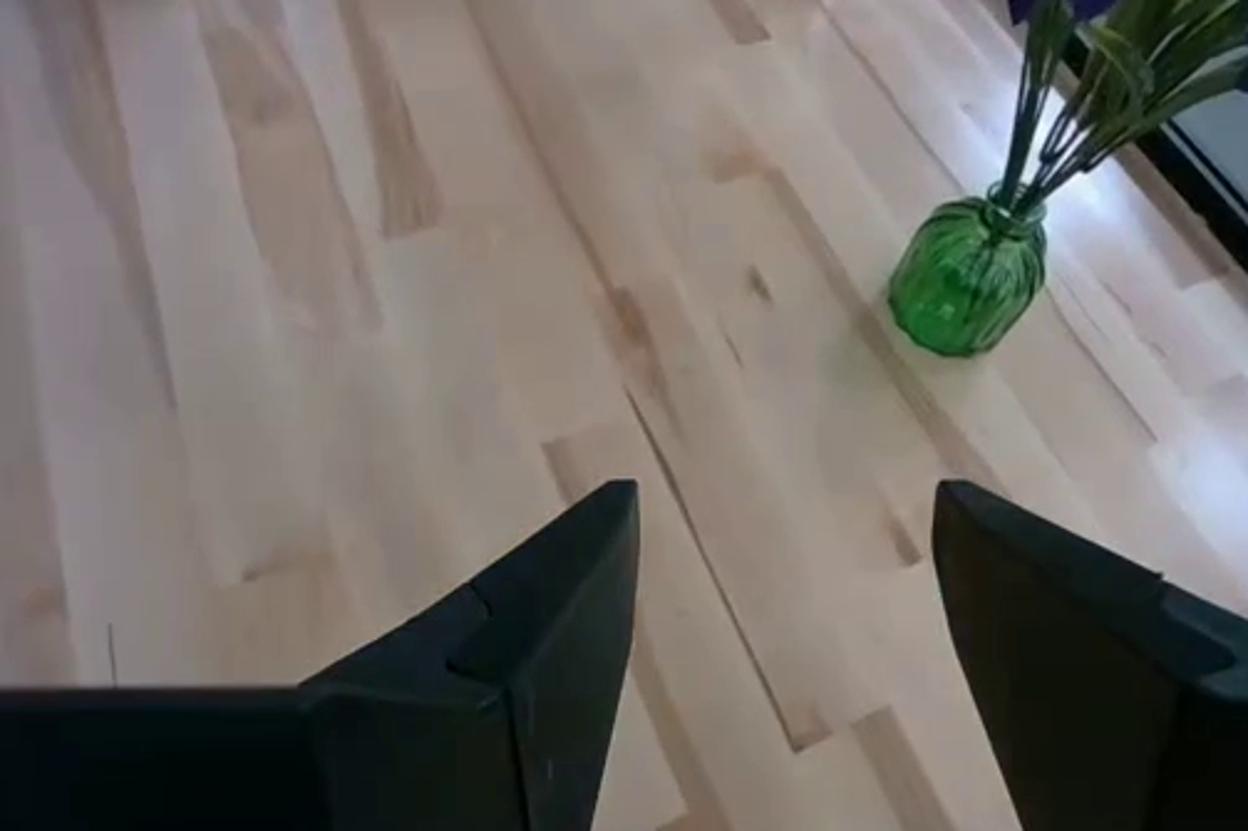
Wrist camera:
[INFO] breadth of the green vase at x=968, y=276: 6.8 centimeters
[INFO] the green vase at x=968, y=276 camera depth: 36.5 centimeters
